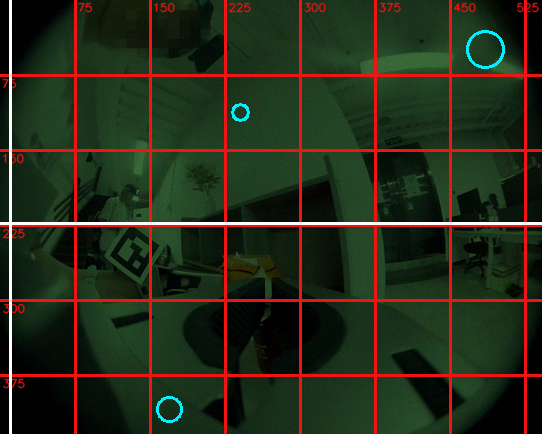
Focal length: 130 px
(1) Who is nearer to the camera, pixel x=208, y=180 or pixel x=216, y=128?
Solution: pixel x=208, y=180
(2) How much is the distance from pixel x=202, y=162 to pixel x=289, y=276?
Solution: 101.4 cm
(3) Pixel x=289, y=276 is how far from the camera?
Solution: 40.5 cm
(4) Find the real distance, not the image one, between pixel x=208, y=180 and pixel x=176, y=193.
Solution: 109.4 cm
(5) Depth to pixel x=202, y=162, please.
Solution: 91.7 cm
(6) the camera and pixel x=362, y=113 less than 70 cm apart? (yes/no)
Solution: no
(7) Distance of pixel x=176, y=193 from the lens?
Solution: 133.7 cm
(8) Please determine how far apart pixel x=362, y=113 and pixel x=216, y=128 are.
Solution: 215.4 cm
